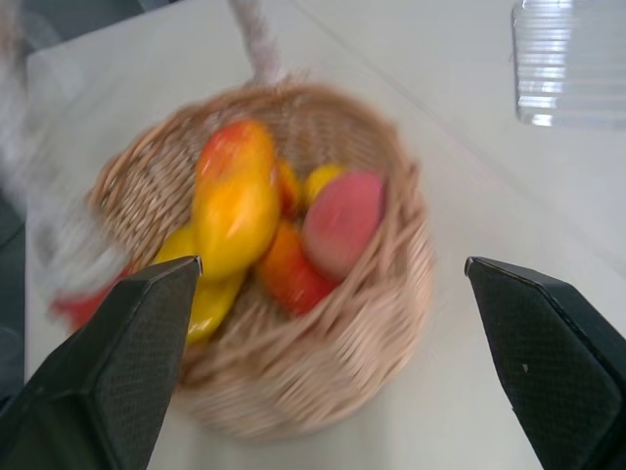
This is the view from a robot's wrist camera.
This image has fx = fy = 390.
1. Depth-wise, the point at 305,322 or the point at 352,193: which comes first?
point at 305,322
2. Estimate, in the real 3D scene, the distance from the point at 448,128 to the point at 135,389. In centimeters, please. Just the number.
34.0
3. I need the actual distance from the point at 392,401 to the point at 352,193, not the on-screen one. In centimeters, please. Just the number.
11.7
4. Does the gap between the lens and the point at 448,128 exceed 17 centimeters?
yes
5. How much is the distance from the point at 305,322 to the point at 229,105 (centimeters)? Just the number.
17.9
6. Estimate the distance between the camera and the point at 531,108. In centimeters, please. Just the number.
33.7
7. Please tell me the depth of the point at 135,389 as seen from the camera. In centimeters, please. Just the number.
6.5
